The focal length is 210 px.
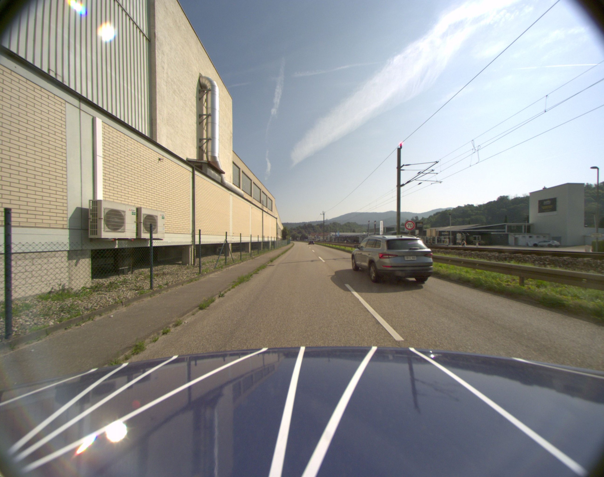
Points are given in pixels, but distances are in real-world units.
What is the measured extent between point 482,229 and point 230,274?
78683mm

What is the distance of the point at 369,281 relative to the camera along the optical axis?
26.6 ft

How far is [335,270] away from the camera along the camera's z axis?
39.3 ft

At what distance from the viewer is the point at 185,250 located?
10123 millimetres

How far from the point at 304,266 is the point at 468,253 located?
35.7ft

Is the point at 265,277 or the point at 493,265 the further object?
the point at 493,265

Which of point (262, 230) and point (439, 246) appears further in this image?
point (262, 230)

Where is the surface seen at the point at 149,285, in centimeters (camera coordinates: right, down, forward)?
(-495, 143, 684)

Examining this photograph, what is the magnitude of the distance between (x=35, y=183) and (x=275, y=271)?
870 centimetres

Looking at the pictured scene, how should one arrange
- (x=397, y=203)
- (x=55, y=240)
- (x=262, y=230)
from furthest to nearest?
(x=262, y=230), (x=397, y=203), (x=55, y=240)

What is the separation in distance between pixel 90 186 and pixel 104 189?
38 cm

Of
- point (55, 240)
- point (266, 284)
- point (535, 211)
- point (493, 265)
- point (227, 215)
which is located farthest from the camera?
point (535, 211)

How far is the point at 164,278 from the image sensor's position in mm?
7865

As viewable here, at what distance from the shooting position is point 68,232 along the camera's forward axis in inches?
199

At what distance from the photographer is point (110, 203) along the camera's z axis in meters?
6.13

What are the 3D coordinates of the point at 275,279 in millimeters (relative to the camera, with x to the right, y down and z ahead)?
(-1223, 1677, 9295)

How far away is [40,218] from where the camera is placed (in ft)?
14.8

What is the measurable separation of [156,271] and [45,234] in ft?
15.3

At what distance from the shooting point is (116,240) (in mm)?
5719

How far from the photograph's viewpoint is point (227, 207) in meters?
14.7

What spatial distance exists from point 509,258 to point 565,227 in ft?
210

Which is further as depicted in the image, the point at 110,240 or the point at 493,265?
the point at 493,265

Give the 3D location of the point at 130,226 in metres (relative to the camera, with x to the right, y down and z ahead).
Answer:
(-5.01, -0.41, 6.17)
